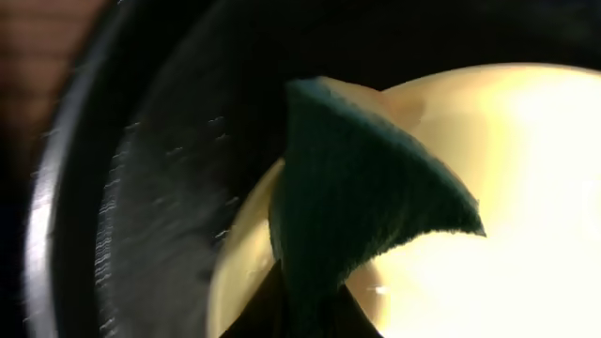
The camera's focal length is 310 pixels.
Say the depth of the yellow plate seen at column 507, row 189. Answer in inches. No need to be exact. From the lens, the yellow plate seen at column 507, row 189 is about 4in away.
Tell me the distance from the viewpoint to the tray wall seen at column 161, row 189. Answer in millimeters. The z-distance from the camera to the tray wall seen at column 161, row 189 is 113mm.
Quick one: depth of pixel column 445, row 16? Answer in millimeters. Looking through the camera, pixel column 445, row 16 is about 98mm away.
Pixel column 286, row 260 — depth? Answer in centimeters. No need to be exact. The z-distance from the camera to pixel column 286, row 260 is 8cm.
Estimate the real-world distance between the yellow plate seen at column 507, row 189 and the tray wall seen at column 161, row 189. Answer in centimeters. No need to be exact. Between the yellow plate seen at column 507, row 189 and the tray wall seen at column 161, row 189, the distance is 13cm.
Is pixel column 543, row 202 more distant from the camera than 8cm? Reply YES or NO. YES
